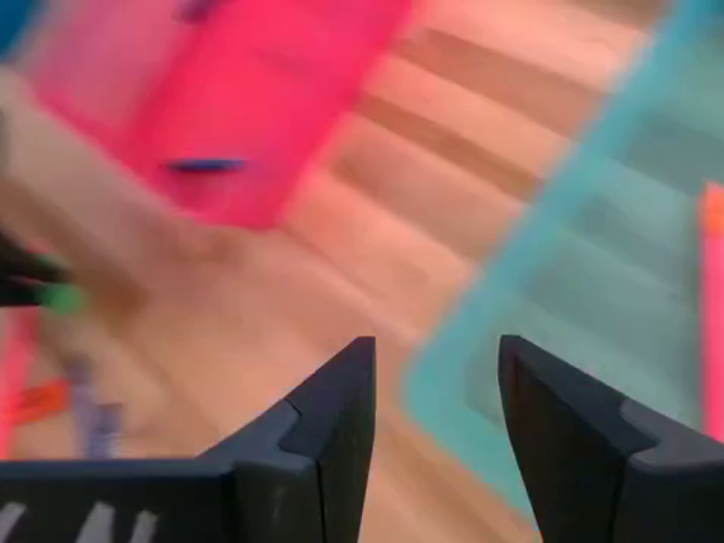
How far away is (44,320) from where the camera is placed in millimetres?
387

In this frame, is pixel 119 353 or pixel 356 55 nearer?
pixel 356 55

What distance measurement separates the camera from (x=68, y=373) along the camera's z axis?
0.368 meters

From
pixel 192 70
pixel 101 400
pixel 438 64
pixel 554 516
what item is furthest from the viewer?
pixel 192 70

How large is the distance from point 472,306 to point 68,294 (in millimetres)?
304

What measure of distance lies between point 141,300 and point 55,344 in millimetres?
82

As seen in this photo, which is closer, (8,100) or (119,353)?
(119,353)

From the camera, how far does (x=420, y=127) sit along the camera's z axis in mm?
303

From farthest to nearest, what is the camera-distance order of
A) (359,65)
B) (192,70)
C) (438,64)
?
(192,70)
(359,65)
(438,64)

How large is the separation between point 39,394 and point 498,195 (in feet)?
1.145

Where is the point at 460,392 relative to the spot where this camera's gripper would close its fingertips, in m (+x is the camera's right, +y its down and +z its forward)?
(0.036, 0.047, 0.156)

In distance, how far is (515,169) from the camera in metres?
0.276

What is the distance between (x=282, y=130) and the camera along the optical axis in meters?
0.341

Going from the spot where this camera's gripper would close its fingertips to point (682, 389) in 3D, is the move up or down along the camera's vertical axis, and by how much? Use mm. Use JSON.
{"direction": "down", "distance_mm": 38}

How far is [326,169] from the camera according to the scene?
323 mm

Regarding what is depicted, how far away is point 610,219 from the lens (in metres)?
0.252

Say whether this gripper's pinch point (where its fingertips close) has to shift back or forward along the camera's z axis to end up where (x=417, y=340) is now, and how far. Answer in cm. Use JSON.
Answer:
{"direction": "forward", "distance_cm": 17.0}

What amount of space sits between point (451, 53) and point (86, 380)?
335mm

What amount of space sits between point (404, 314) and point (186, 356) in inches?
6.03

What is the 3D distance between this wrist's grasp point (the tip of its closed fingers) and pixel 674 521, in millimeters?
62

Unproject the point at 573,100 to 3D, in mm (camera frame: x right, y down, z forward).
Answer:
(121, -97, 271)

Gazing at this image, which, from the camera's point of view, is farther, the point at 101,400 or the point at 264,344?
the point at 101,400

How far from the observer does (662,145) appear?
0.249m

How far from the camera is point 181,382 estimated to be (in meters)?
0.331

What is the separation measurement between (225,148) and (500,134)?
7.59 inches

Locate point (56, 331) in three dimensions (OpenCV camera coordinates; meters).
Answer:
(-0.227, 0.045, 0.381)

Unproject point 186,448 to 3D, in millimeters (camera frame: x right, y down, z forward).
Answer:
(-111, 113, 320)
